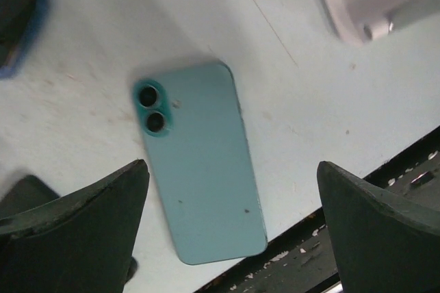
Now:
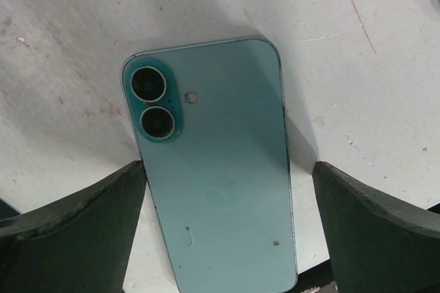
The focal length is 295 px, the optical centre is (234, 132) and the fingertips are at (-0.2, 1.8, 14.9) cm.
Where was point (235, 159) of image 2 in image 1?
[210, 146]
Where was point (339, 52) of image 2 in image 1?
[273, 68]
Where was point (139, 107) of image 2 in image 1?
[143, 112]
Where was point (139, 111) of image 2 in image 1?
[143, 115]
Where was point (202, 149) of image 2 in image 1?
[187, 139]
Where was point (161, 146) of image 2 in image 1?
[158, 138]
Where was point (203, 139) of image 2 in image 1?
[187, 132]
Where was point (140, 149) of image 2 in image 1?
[145, 142]
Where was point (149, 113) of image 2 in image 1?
[150, 117]
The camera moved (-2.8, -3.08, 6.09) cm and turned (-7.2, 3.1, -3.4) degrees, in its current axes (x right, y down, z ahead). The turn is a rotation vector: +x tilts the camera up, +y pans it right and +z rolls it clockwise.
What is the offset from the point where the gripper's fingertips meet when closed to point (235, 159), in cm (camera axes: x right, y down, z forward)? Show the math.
Same point in image 1: (210, 146)
Lens distortion: small
Without the rotation = (210, 146) rotated by (7.2, -3.1, 3.4) degrees = (194, 107)
Shift in y = 107 - 159 = -52 px
Pixels from centre = 107 - 132 = -25 px
Depth = (focal length × move down - pixels from centre × move ahead) / shift = (295 × (-3.08) - (-25) × 6.09) / (-52) = (-908.6 - (-152.25)) / (-52) = -756.35 / (-52) = 14.5 cm
Right of the camera = (x - centre x) × depth / focal length = (235 - 234) × 14.5 / 295 = 0.0 cm
Down from the camera = (y - centre y) × depth / focal length = (159 - 132) × 14.5 / 295 = 1.3 cm
Offset = (right, down, depth) - fingertips = (0.0, 1.3, 14.5) - (-0.2, 1.8, 14.9) = (0.2, -0.5, -0.4) cm
Between the fingers? yes
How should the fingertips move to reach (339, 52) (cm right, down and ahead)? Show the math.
Same point in image 1: (273, 68)
Lens distortion: small
Without the rotation = (273, 68) rotated by (7.2, -3.1, 3.4) degrees = (263, 30)
Shift in x = 263 - 339 = -76 px
Pixels from centre = 263 - 234 = 29 px
Depth = (focal length × move right - pixels from centre × move ahead) / shift = (295 × (-2.8) - 29 × 6.09) / (-76) = (-826 - 176.61) / (-76) = -1002.61 / (-76) = 13.2 cm
Right of the camera = (x - centre x) × depth / focal length = (339 - 234) × 13.2 / 295 = 4.7 cm
Down from the camera = (y - centre y) × depth / focal length = (52 - 132) × 13.2 / 295 = -3.6 cm
Offset = (right, down, depth) - fingertips = (4.7, -3.6, 13.2) - (-0.2, 1.8, 14.9) = (4.9, -5.4, -1.7) cm
Between the fingers? no
